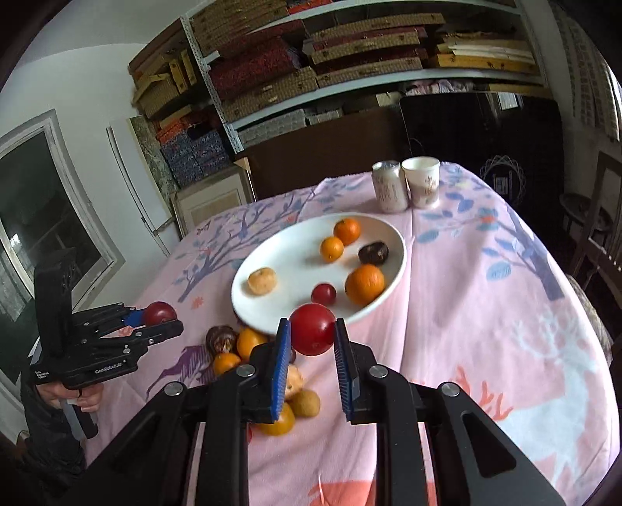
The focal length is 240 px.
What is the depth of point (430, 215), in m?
0.381
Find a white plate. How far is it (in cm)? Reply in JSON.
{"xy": [292, 252], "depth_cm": 42.0}
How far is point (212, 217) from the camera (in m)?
0.796
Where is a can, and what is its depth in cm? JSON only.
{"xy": [387, 174], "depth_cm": 39.3}
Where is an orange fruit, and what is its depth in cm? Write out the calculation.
Pixel: (366, 281)
Endpoints: (348, 297), (381, 271)
Span in the image = √((381 - 348)² + (297 - 271)²) = 42 px
Physical span ≈ 4.7 cm
Depth = focal length · physical span / span in the image = 240 · 4.7 / 42 = 26.9 cm
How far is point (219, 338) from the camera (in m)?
0.270
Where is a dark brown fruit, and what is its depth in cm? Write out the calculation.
Pixel: (374, 253)
Endpoints: (359, 259), (388, 250)
Span in the image = √((388 - 359)² + (259 - 250)²) = 30 px
Physical span ≈ 4.2 cm
Depth = focal length · physical span / span in the image = 240 · 4.2 / 30 = 33.6 cm
